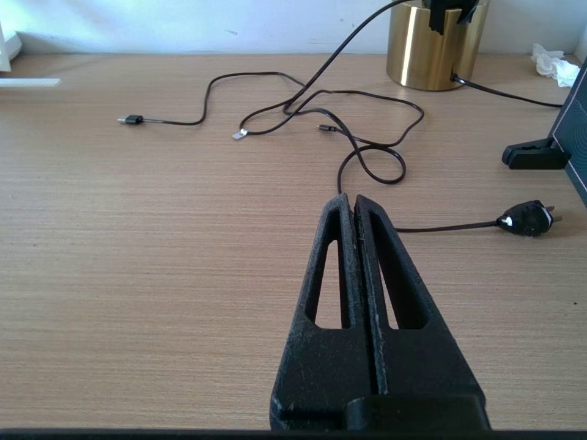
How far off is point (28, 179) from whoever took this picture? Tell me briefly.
It's roughly 17.9 inches from the lens.
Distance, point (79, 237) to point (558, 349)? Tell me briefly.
That's roughly 16.9 inches.
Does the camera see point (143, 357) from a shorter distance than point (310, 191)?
Yes.
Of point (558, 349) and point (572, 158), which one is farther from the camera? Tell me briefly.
Point (572, 158) is the farther one.
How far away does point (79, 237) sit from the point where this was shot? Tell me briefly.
15.3 inches or so.
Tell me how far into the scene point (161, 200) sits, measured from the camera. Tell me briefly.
Point (161, 200) sits about 16.5 inches away.
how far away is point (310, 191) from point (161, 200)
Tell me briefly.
I'd say 6.1 inches.
